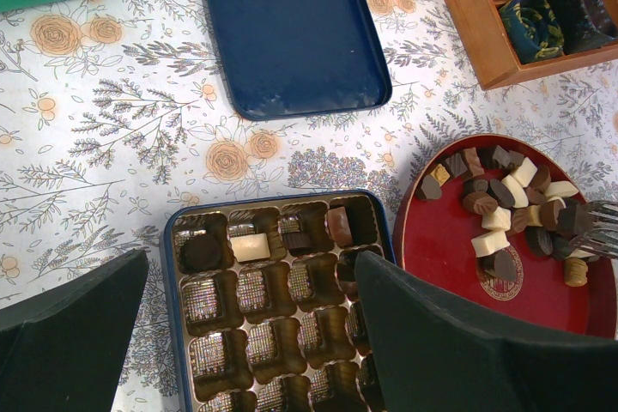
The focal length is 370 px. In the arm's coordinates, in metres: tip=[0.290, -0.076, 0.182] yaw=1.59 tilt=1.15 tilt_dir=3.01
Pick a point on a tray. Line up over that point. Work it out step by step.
Tray: at (301, 55)
Spot straight below the gripper: (197, 278)
Error right in the picture ≈ 0.104 m
Error up in the picture ≈ 0.235 m
Picture right, in the arm's axes = (cos(yaw), sin(yaw)) = (cos(1.59), sin(1.59)) = (-0.019, 1.000)
Picture up, in the arm's axes = (-sin(yaw), cos(yaw)) = (-1.000, -0.019)
Move = error right * picture right + error up * picture up = 0.104 * (-0.019, 1.000) + 0.235 * (-1.000, -0.019) = (-0.237, 0.100) m
Goal = tip + move = (0.290, -0.076) + (-0.237, 0.100) = (0.053, 0.024) m
Length of the move = sqrt((-0.237)^2 + 0.100^2) = 0.257 m
Lined up to begin with (within 0.02 m)? 0.257 >= 0.02, so no
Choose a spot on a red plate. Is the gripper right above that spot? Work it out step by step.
Red plate: at (438, 227)
Spot straight below the gripper: (197, 278)
Error right in the picture ≈ 0.259 m
Error up in the picture ≈ 0.061 m
Picture right, in the arm's axes = (cos(yaw), sin(yaw)) = (cos(1.59), sin(1.59)) = (-0.019, 1.000)
Picture up, in the arm's axes = (-sin(yaw), cos(yaw)) = (-1.000, -0.019)
Move = error right * picture right + error up * picture up = 0.259 * (-0.019, 1.000) + 0.061 * (-1.000, -0.019) = (-0.066, 0.258) m
Goal = tip + move = (0.290, -0.076) + (-0.066, 0.258) = (0.224, 0.182) m
Length of the move = sqrt((-0.066)^2 + 0.258^2) = 0.266 m
Lined up (within 0.02 m)? 0.266 >= 0.02, so no
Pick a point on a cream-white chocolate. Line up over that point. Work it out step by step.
Cream-white chocolate: at (508, 180)
Spot straight below the gripper: (197, 278)
Error right in the picture ≈ 0.354 m
Error up in the picture ≈ 0.119 m
Picture right, in the arm's axes = (cos(yaw), sin(yaw)) = (cos(1.59), sin(1.59)) = (-0.019, 1.000)
Picture up, in the arm's axes = (-sin(yaw), cos(yaw)) = (-1.000, -0.019)
Move = error right * picture right + error up * picture up = 0.354 * (-0.019, 1.000) + 0.119 * (-1.000, -0.019) = (-0.126, 0.352) m
Goal = tip + move = (0.290, -0.076) + (-0.126, 0.352) = (0.164, 0.276) m
Length of the move = sqrt((-0.126)^2 + 0.352^2) = 0.374 m
Lined up to begin with (within 0.02 m)? 0.374 >= 0.02, so no
